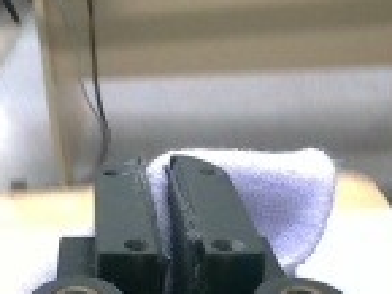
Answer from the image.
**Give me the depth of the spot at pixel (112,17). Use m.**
About 1.42 m.

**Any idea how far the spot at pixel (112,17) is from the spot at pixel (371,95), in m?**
They're about 1.10 m apart.

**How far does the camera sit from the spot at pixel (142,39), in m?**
The spot at pixel (142,39) sits about 1.45 m away.

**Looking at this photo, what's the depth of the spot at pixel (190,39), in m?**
Around 1.46 m.

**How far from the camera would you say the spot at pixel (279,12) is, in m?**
I'd say 1.46 m.

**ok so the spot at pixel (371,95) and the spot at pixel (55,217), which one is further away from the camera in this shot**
The spot at pixel (371,95), by depth.

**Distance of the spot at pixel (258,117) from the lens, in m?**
The camera is 2.06 m from the spot at pixel (258,117).

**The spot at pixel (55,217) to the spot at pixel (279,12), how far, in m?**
About 1.16 m.

